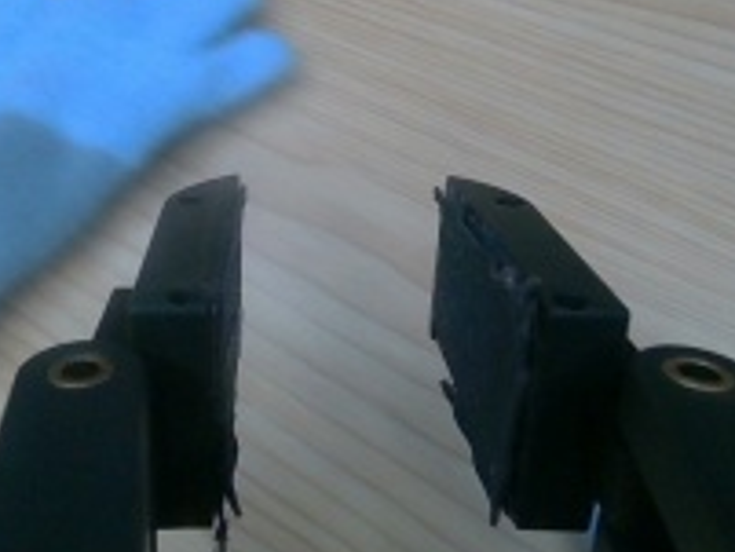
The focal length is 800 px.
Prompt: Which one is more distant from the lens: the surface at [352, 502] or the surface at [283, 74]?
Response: surface at [283, 74]

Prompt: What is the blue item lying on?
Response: A pale surface with wood grain

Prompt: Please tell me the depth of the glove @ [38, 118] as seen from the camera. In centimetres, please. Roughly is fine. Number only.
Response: 18

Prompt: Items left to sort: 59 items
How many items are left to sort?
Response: There are 59 items left to sort.

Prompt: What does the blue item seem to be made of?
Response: It seems to be made of soft fabric.

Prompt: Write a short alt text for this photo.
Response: Open black gripper near a blue item

